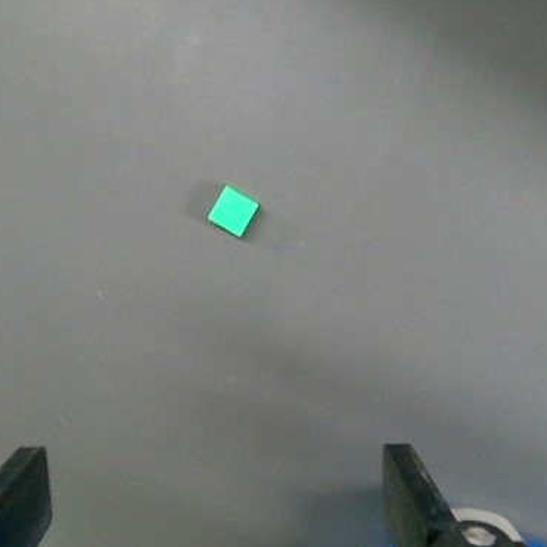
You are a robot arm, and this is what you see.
object width the green cube (cm) ... 3.6
distance from camera to the green cube (cm) ... 56.2
